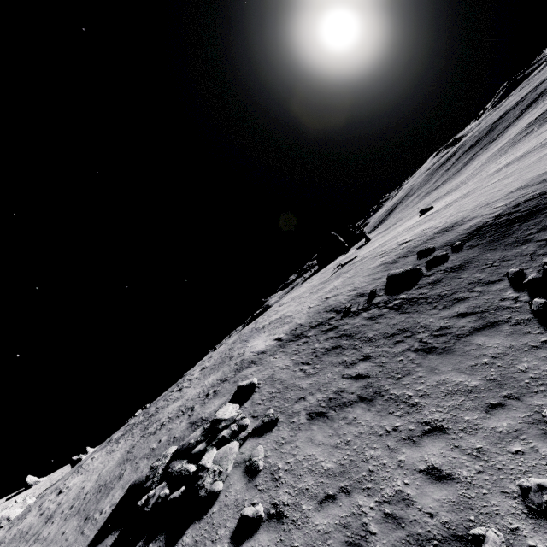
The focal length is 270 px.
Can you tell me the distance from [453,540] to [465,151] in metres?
96.7

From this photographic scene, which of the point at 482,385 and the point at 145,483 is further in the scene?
the point at 145,483

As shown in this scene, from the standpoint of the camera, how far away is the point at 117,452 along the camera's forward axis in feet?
61.8

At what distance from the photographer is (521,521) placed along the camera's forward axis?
4.17 metres

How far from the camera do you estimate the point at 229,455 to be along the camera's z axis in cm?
916

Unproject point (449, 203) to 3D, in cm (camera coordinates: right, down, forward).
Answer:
(1875, -744, 2920)

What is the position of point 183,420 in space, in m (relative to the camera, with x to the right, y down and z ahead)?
(-5.01, 8.20, 15.20)

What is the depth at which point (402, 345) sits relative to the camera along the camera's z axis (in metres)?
9.82

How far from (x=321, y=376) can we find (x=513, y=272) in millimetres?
7859

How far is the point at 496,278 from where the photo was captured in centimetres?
1023

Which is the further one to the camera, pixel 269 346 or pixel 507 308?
pixel 269 346

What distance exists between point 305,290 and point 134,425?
24.7 meters

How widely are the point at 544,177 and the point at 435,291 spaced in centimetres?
1135

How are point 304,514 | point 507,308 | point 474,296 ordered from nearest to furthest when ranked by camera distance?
point 304,514 → point 507,308 → point 474,296

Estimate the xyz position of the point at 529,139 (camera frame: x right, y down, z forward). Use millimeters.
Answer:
(32875, -17178, 35125)

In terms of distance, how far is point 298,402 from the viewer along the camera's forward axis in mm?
10250

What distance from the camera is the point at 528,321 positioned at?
759 cm

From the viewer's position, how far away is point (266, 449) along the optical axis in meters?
8.75

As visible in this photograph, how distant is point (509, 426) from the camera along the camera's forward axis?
18.0 ft

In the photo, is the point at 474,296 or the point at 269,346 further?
the point at 269,346

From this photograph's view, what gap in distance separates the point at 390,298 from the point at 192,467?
11.3 metres

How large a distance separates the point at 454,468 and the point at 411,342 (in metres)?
4.79

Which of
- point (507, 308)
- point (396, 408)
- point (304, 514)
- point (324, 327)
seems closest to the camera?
point (304, 514)
